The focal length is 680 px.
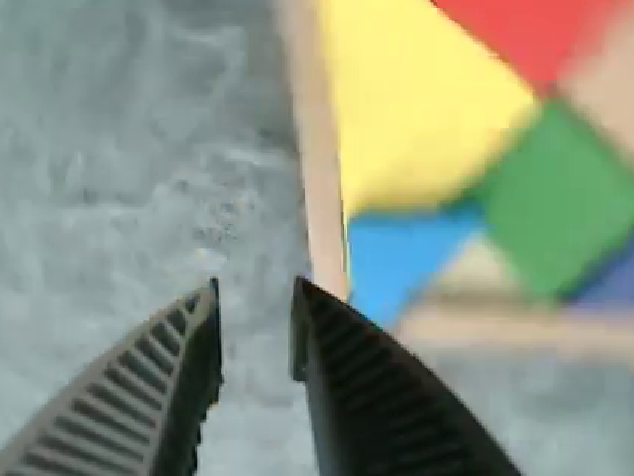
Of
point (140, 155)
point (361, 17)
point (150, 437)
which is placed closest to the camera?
point (150, 437)

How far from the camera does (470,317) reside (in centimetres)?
18.2

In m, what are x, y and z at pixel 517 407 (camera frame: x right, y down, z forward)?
(0.053, 0.045, 0.188)

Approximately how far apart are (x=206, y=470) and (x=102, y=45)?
5.21 inches

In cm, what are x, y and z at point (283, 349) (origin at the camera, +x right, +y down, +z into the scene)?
(-1.0, 3.2, 19.6)

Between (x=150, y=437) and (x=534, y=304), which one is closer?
(x=150, y=437)

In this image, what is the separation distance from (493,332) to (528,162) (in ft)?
0.152

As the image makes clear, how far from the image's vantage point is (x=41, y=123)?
0.188 meters

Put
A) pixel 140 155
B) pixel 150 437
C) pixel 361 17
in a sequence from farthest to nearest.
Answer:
pixel 140 155 > pixel 361 17 > pixel 150 437

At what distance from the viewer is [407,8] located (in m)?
0.155

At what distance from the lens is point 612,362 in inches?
7.06

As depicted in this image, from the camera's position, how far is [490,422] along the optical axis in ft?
0.626

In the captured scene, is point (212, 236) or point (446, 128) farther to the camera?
point (212, 236)

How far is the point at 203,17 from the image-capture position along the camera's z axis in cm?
17.2

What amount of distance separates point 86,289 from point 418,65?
11.7 centimetres

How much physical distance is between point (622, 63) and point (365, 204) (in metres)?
0.065

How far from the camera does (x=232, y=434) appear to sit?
0.210 metres

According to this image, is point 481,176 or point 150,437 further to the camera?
point 481,176

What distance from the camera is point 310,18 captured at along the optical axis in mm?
161

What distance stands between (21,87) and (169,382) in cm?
12.1

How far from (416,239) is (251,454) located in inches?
3.46

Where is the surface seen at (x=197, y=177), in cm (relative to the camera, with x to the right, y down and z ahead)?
(-3.3, -1.7, 18.6)

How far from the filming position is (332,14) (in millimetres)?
159
